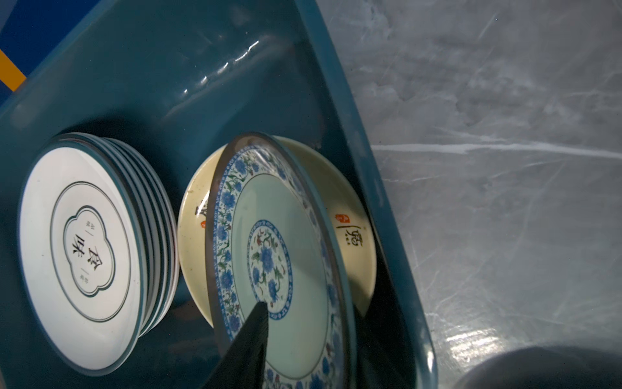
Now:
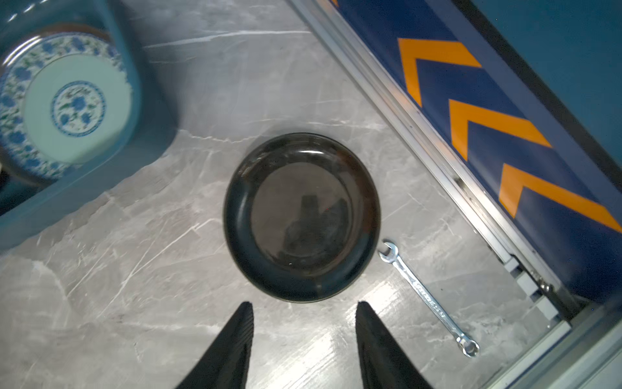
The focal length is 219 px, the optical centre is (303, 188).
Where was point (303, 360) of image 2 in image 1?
out of view
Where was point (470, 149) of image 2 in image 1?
out of view
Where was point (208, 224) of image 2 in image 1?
out of view
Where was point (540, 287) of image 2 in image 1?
out of view
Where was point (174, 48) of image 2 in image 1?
[396, 157]
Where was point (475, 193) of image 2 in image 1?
out of view
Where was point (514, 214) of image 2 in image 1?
out of view
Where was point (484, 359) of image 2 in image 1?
out of view
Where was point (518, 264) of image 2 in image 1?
out of view
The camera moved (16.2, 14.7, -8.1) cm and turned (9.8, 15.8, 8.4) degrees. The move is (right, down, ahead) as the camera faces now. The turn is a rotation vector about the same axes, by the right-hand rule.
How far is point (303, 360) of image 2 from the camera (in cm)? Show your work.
Match in image 1: out of view, so can't triangulate
Depth: about 21.8 cm
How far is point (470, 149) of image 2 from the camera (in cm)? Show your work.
Match in image 1: out of view, so can't triangulate
Depth: about 24.5 cm
